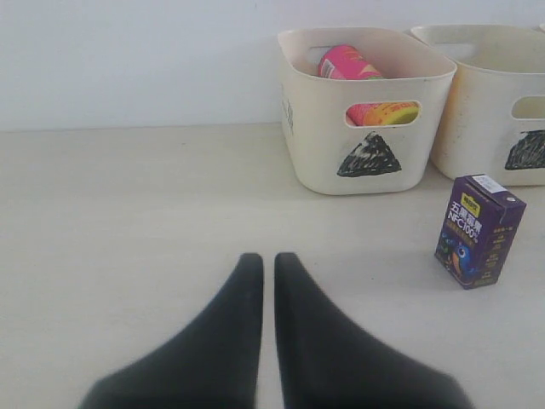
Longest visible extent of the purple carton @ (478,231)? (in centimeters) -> 9.4 centimeters
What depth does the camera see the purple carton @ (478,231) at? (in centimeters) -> 34.5 centimeters
